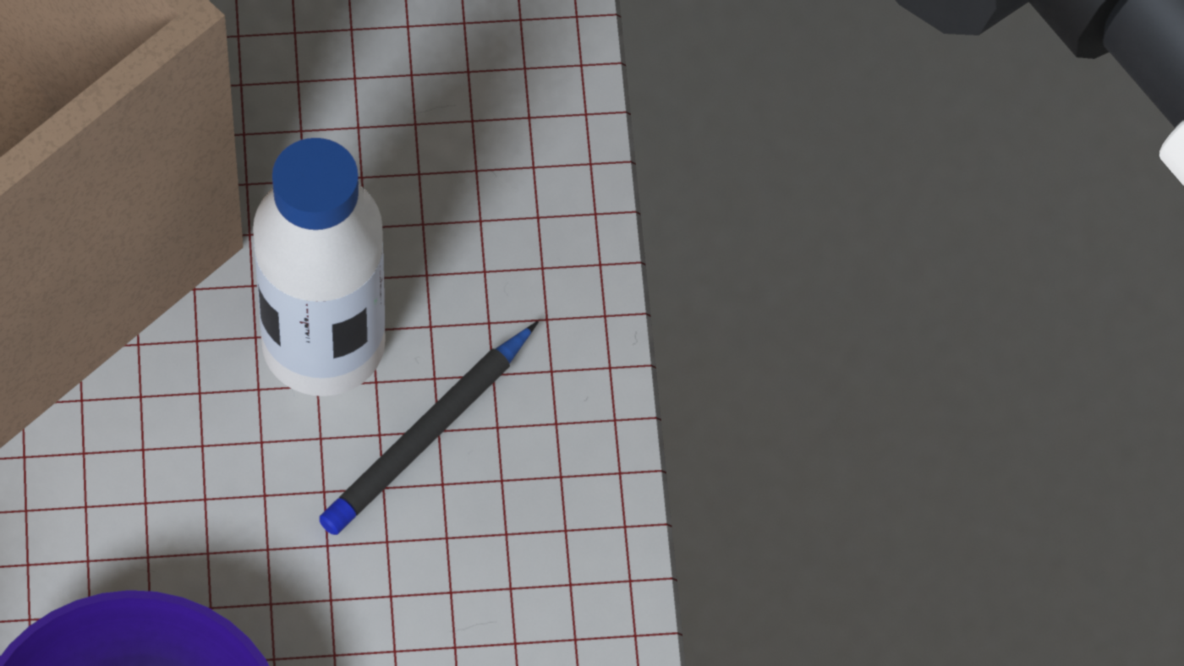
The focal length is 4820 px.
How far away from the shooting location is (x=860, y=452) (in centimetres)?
271.0

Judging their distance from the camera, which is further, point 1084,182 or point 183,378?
point 1084,182

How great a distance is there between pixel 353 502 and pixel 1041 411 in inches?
40.34

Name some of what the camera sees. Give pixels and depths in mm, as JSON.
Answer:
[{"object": "pen", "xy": [422, 433], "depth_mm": 1773}]

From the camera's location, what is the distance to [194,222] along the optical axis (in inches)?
69.56

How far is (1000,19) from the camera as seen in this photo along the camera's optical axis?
1441 millimetres

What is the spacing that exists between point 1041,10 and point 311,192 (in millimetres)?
339

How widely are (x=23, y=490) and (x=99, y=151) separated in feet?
0.535

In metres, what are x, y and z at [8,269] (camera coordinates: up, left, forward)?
(0.022, 0.203, 1.676)

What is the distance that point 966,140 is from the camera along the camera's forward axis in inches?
110.42

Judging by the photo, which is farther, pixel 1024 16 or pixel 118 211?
pixel 1024 16

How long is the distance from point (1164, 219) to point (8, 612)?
3.882 ft

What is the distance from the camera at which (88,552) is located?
175.7 cm

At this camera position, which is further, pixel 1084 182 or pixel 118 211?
pixel 1084 182

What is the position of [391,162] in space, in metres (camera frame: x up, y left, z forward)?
(0.065, 0.076, 1.835)

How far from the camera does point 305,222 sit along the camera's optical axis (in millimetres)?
1687

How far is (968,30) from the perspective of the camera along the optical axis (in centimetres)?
144.6

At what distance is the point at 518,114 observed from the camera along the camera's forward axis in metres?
1.846
